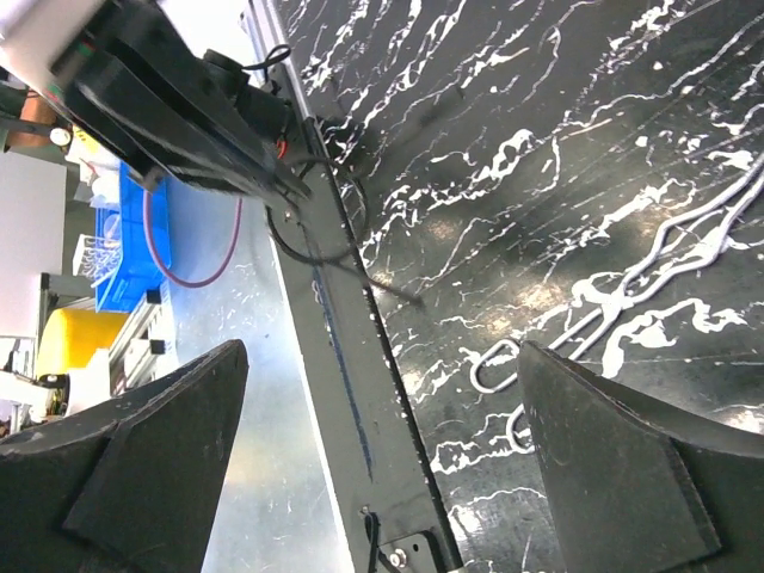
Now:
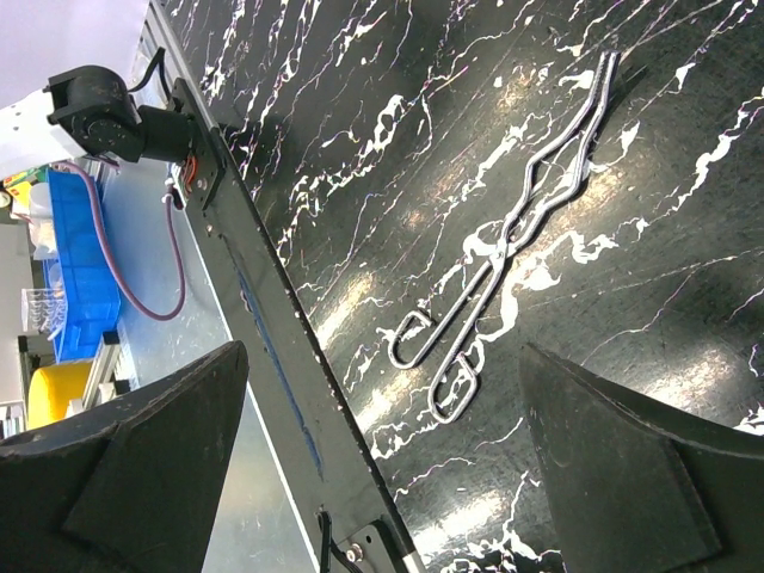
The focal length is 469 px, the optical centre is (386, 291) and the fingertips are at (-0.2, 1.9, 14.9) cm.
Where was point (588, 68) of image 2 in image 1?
[745, 148]
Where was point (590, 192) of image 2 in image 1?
[724, 267]
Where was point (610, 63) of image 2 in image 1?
out of view
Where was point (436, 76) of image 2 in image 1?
[573, 121]
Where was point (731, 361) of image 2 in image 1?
out of view
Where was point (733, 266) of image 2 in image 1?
out of view
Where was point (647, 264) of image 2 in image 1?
out of view
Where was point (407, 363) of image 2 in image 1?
[489, 388]
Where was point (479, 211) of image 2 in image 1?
[597, 260]
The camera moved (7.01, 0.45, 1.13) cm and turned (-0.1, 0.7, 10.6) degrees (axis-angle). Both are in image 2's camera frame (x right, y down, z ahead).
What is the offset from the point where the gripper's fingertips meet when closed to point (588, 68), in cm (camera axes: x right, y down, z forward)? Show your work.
Same point in image 1: (745, 148)
Lens distortion: small
With the camera's turn undone = (745, 148) rotated by (0.1, -0.7, -10.6) degrees = (704, 86)
Disparity in x = 704 - 588 = 116 px
Pixels from centre = 704 - 386 = 318 px
Depth = (focal length · move right - pixels from centre · move ahead) / disparity = (469 · 7.01 - 318 · 1.13) / 116 = (3287.69 - 359.34) / 116 = 2928.35 / 116 = 25.2 cm
Right of the camera ≈ 11.0 cm
Down from the camera ≈ -12.2 cm
From the fingertips = (right, down, depth) - fingertips = (11.0, -12.2, 25.2) - (-0.2, 1.9, 14.9) = (11.2, -14.1, 10.3) cm
Would closing now pinch that exact spot? no
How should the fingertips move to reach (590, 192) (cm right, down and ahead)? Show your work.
Same point in image 1: (724, 267)
Lens distortion: small
With the camera's turn undone = (724, 267) rotated by (0.1, -0.7, -10.6) degrees = (705, 206)
Disparity in x = 705 - 590 = 115 px
Pixels from centre = 705 - 386 = 319 px
Depth = (focal length · move right - pixels from centre · move ahead) / disparity = (469 · 7.01 - 319 · 1.13) / 115 = (3287.69 - 360.47) / 115 = 2927.22 / 115 = 25.5 cm
Right of the camera = (x - centre x) · depth / focal length = (590 - 386) · 25.5 / 469 = 11.1 cm
Down from the camera = (y - centre y) · depth / focal length = (192 - 291) · 25.5 / 469 = -5.4 cm
From the fingertips = (right, down, depth) - fingertips = (11.1, -5.4, 25.5) - (-0.2, 1.9, 14.9) = (11.3, -7.3, 10.6) cm
Would closing now pinch that exact spot? no
